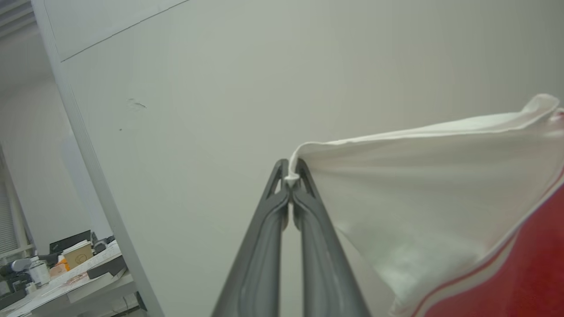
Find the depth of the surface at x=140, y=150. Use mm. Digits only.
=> 405
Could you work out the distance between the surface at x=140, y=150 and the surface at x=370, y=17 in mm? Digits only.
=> 461
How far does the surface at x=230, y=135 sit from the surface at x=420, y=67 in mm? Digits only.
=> 316
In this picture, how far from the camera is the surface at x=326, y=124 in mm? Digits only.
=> 333
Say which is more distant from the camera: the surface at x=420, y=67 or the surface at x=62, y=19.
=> surface at x=62, y=19
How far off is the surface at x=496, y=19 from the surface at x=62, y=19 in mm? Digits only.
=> 812
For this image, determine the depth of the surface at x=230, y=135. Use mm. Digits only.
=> 355
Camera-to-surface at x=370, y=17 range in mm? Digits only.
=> 316
